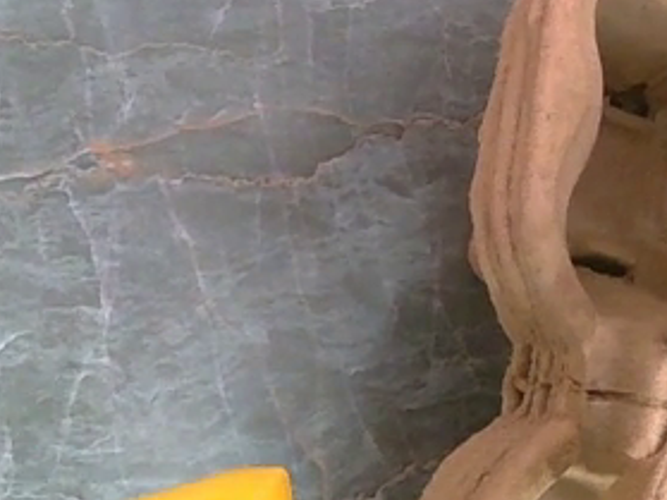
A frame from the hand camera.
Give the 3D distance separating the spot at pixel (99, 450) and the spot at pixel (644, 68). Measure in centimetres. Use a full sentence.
The segment joining the spot at pixel (99, 450) and the spot at pixel (644, 68) has a length of 15.2 centimeters.
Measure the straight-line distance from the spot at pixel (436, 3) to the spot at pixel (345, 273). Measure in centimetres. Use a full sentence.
The segment joining the spot at pixel (436, 3) and the spot at pixel (345, 273) has a length of 7.4 centimeters.
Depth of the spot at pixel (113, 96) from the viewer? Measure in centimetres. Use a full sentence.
The distance between the lens and the spot at pixel (113, 96) is 20.7 centimeters.
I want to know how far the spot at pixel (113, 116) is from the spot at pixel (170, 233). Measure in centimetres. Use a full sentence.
The actual distance between the spot at pixel (113, 116) and the spot at pixel (170, 233) is close to 2.8 centimeters.
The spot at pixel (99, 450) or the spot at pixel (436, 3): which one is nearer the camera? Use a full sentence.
Measured from the camera, the closer of the spot at pixel (99, 450) and the spot at pixel (436, 3) is the spot at pixel (99, 450).
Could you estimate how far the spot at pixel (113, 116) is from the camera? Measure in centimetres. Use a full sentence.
The scene depth at the spot at pixel (113, 116) is 20.7 centimeters.
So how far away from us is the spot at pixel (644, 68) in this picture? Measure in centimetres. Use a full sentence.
In camera coordinates, the spot at pixel (644, 68) has a depth of 22.5 centimeters.
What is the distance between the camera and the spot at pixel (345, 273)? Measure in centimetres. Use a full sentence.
Along the camera's viewing axis, the spot at pixel (345, 273) is 22.5 centimeters out.
